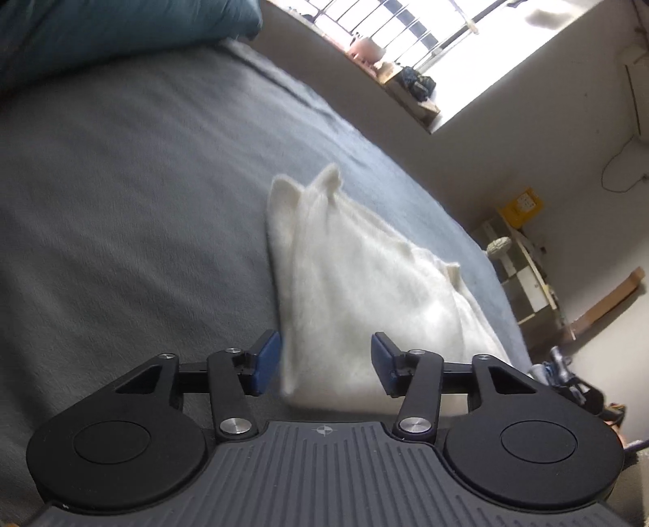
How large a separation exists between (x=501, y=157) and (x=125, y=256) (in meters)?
1.923

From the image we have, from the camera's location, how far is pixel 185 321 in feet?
0.586

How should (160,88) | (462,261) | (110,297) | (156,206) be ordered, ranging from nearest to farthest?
1. (110,297)
2. (156,206)
3. (160,88)
4. (462,261)

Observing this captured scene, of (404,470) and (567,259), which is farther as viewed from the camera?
(567,259)

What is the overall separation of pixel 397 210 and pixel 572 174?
75.96 inches

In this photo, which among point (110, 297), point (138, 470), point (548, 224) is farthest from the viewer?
point (548, 224)

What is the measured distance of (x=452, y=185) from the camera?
5.518 feet

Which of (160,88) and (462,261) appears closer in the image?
(160,88)

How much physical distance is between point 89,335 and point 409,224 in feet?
1.958

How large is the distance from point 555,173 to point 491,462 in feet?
7.408

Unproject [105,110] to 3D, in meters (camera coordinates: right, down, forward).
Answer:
(-0.216, -0.154, 0.209)

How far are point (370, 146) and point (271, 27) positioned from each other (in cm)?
82.3

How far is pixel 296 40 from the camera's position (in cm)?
107.9

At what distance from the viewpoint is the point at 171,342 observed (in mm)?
163

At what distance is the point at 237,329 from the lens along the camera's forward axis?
8.02 inches

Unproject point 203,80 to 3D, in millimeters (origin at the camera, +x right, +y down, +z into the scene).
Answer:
(-189, -290, 377)

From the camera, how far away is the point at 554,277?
167.8 centimetres

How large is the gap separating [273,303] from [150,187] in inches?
5.60

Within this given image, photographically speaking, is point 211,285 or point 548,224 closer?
point 211,285

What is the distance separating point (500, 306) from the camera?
0.893 metres

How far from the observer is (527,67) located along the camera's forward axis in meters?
1.108

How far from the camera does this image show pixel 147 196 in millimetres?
206

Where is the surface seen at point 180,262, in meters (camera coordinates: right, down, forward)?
(-0.104, -0.004, 0.199)
